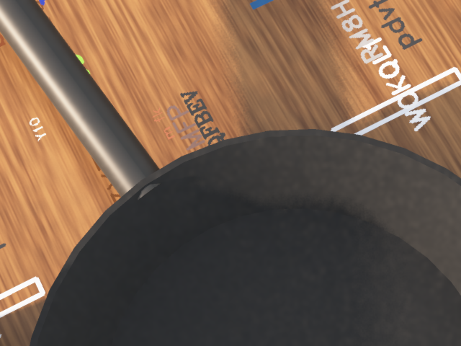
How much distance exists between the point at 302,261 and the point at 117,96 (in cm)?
12.8

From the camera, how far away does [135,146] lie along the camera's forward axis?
14.78 inches

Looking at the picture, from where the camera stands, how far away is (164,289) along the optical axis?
1.305 ft

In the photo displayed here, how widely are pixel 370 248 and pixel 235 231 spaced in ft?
0.217

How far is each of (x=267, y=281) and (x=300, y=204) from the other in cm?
4.1

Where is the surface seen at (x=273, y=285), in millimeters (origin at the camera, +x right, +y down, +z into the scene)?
(21, 54, 399)

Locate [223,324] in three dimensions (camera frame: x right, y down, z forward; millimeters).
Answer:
(-3, 72, 393)

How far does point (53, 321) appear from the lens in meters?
0.357

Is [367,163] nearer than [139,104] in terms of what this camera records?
Yes

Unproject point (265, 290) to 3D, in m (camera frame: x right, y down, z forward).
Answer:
(0.017, 0.056, 0.398)

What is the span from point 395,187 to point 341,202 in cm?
2.9

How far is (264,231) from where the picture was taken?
406 mm

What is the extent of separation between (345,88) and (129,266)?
0.479 feet

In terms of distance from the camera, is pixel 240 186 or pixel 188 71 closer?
pixel 240 186

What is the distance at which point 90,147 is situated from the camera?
376mm

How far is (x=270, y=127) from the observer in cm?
42.6

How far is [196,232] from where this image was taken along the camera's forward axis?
1.324 feet

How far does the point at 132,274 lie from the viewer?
0.391 metres

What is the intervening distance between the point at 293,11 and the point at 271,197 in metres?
0.108

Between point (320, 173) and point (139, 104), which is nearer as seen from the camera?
point (320, 173)

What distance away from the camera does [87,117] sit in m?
0.372
